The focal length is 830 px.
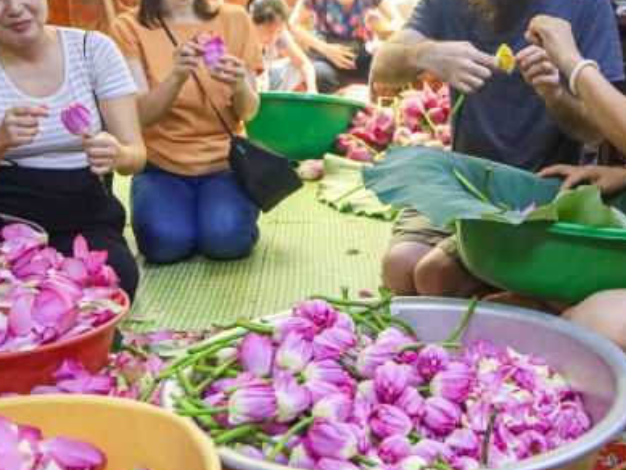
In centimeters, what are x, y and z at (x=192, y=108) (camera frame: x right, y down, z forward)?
(-35, -38, 253)

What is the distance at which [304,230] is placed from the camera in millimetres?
2834

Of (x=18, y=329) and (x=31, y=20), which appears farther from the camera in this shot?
(x=31, y=20)

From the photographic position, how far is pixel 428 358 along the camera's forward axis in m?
1.19

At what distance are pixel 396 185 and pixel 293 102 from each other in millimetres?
2187

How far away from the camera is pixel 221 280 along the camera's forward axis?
7.74 ft

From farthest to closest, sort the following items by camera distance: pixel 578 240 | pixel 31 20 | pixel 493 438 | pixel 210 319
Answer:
pixel 210 319, pixel 31 20, pixel 578 240, pixel 493 438

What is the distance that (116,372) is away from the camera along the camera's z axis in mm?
1336

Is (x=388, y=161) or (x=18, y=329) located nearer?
(x=18, y=329)

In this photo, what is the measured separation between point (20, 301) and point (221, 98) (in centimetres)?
132

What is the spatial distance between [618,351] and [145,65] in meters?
1.72

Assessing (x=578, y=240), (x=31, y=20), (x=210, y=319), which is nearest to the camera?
(x=578, y=240)

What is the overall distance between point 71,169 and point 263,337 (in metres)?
0.86

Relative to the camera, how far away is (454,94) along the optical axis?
304cm

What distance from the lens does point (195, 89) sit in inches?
98.3

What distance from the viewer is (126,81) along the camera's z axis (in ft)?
6.33

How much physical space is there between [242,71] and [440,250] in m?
0.78

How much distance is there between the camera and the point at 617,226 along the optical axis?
4.67 ft

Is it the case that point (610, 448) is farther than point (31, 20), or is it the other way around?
point (31, 20)

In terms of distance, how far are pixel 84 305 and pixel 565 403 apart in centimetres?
75

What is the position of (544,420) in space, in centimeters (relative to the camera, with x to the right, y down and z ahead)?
(32, 25, 111)

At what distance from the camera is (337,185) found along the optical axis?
331 centimetres

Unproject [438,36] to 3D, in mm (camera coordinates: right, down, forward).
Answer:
(318, -504, 2047)
